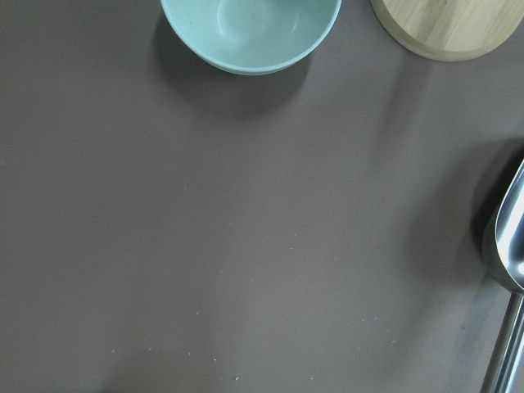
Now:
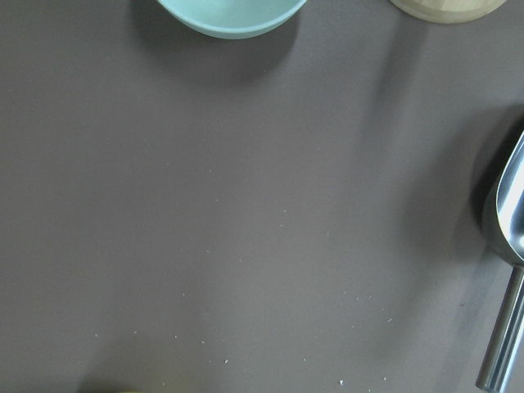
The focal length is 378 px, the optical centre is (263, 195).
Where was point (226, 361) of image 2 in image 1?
[236, 378]
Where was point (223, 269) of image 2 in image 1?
[235, 290]
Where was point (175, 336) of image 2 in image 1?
[189, 353]
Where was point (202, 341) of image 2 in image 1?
[214, 359]
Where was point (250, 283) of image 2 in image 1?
[260, 303]
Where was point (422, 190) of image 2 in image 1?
[425, 217]
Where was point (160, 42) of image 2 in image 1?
[181, 76]
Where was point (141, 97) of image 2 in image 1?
[162, 125]
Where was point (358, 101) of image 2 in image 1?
[365, 133]
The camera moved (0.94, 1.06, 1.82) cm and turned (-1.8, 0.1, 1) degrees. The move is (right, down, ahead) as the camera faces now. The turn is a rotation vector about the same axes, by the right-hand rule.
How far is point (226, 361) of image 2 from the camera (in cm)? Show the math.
Match in image 1: (236, 378)
Lens distortion: small
With the camera's turn undone = (236, 378) rotated by (1.8, -0.1, -1) degrees = (239, 364)
Disparity in x = 239 − 226 = 13 px
Pixels from centre = 239 − 263 = -24 px
Depth = (focal length × move right − pixels from centre × move ahead) / disparity = (378 × 0.94 − (-24) × 1.82) / 13 = (355.32 − (-43.68)) / 13 = 399 / 13 = 30.7 cm
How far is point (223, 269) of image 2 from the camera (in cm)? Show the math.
Match in image 1: (235, 290)
Lens distortion: small
With the camera's turn undone = (235, 290) rotated by (1.8, -0.1, -1) degrees = (236, 278)
Disparity in x = 236 − 223 = 13 px
Pixels from centre = 236 − 263 = -27 px
Depth = (focal length × move right − pixels from centre × move ahead) / disparity = (378 × 0.94 − (-27) × 1.82) / 13 = (355.32 − (-49.14)) / 13 = 404.46 / 13 = 31.1 cm
